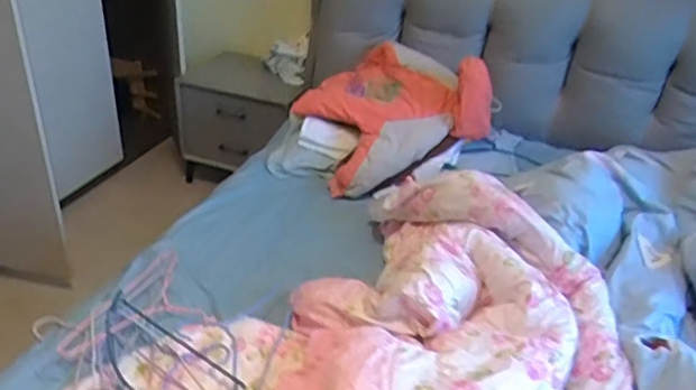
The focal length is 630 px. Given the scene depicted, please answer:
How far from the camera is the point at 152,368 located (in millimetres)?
1134

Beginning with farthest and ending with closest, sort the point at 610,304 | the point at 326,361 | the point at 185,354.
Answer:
the point at 610,304 → the point at 185,354 → the point at 326,361

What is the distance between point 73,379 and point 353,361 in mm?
521

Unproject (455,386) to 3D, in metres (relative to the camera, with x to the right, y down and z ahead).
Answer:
(0.160, 0.286, 0.948)

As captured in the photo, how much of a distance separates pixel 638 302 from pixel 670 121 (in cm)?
112.7

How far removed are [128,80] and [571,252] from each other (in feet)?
6.728

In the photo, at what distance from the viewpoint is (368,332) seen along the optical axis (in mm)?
1087

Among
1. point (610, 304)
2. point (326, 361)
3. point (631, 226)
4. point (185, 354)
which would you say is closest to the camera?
point (326, 361)

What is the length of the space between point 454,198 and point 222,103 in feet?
3.923

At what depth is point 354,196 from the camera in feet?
5.678

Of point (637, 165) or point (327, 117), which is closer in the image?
point (637, 165)

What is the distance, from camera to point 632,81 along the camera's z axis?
6.178 feet

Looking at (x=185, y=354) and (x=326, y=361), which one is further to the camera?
(x=185, y=354)

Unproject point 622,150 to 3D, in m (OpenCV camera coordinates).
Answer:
(0.723, -0.117, 1.671)

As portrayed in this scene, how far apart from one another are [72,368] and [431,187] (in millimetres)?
823

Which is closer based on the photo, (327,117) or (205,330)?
(205,330)

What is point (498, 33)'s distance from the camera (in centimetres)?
188.5

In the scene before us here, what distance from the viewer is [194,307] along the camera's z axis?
1.340 meters

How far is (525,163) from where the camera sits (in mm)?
1915

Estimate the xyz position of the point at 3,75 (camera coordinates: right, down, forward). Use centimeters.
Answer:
(-88.9, -30.9, 163.8)

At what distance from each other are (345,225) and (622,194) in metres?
0.679

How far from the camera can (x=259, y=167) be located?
1.879m

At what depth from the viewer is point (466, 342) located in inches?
41.84
